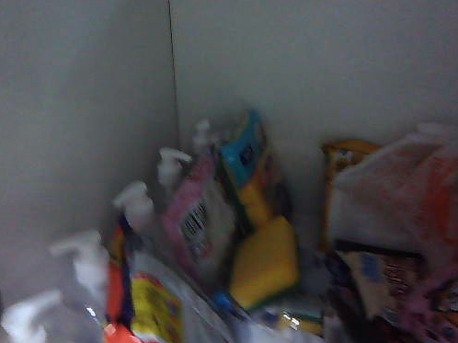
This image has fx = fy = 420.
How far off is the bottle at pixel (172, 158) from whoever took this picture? About 0.492 meters
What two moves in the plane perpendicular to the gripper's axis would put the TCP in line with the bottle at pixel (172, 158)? Left by 0.028 meters and down by 0.204 meters
